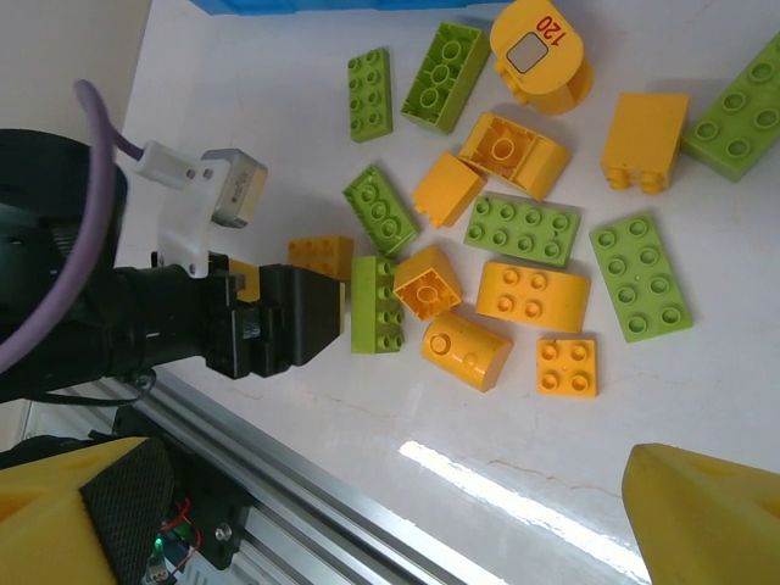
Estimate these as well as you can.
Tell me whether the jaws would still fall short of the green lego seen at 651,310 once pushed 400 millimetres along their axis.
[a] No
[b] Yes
[a]
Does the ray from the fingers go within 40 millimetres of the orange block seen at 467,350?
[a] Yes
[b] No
[b]
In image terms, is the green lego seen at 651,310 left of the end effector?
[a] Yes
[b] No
[b]
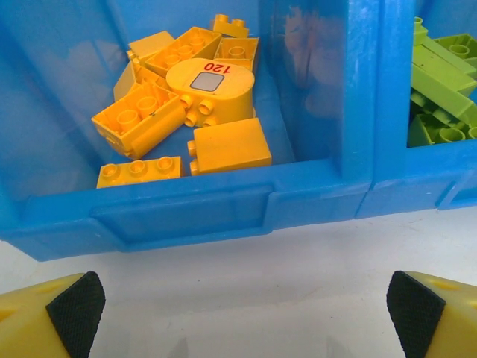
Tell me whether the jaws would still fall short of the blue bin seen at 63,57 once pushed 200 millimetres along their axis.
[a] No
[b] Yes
[a]
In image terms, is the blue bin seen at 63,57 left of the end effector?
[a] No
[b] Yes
[b]
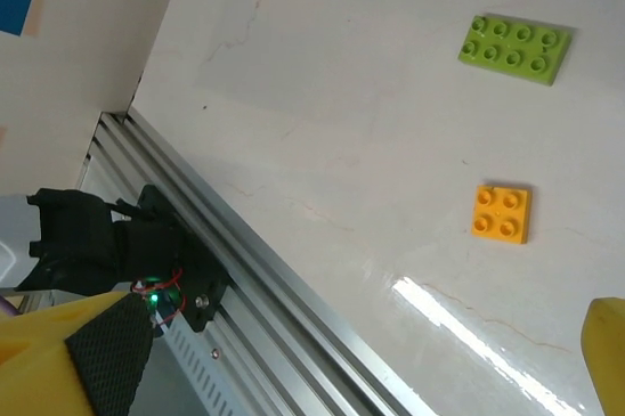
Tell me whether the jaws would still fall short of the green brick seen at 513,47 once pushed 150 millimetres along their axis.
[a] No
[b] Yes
[b]
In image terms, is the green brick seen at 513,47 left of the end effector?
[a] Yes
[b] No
[b]
